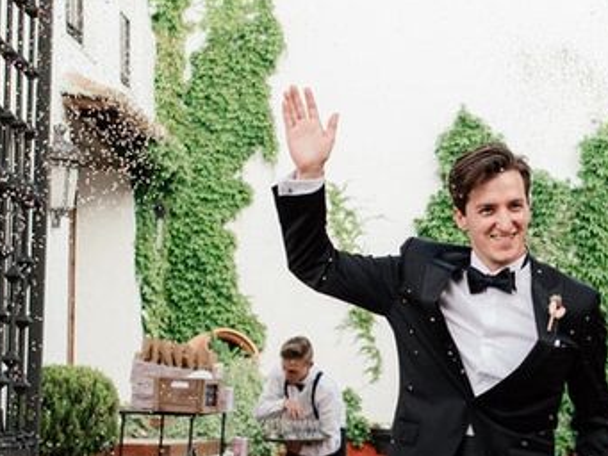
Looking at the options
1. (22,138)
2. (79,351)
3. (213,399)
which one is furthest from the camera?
(79,351)

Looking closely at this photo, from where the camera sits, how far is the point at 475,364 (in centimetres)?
459

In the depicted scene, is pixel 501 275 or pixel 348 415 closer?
pixel 501 275

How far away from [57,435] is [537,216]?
5.68m

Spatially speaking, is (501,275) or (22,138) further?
(22,138)

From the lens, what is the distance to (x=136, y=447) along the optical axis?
48.6ft

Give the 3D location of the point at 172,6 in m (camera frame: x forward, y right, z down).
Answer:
(18.30, -1.32, -2.24)

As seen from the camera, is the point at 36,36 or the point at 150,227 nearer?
the point at 36,36

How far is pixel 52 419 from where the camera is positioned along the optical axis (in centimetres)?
1406

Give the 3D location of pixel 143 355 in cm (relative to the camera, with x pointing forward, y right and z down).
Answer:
(1493, -133, 106)

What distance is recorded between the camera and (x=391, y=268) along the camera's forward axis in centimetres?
474

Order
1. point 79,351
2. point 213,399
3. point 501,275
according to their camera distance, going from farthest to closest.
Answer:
point 79,351
point 213,399
point 501,275

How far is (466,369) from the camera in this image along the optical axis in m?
4.58

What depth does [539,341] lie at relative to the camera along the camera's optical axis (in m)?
4.53

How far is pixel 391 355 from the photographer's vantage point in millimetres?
17617

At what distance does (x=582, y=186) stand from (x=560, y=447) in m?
2.60

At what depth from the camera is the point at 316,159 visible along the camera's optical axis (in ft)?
15.0

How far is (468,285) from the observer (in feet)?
15.3

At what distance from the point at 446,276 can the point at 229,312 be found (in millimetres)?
13269

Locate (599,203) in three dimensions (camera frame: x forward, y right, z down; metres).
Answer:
(17.32, 2.91, -0.24)

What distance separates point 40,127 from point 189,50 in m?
12.2

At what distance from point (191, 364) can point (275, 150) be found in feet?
13.3

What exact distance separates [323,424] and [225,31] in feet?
27.4
